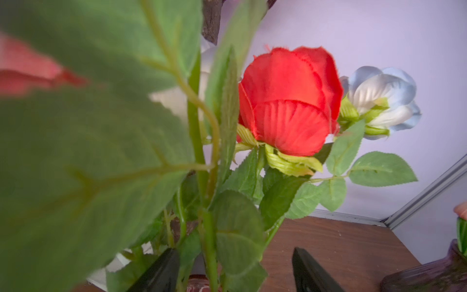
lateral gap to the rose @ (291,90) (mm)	right 33
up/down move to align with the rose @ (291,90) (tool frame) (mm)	up 78
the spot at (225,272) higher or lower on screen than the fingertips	lower
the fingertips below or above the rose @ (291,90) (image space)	below
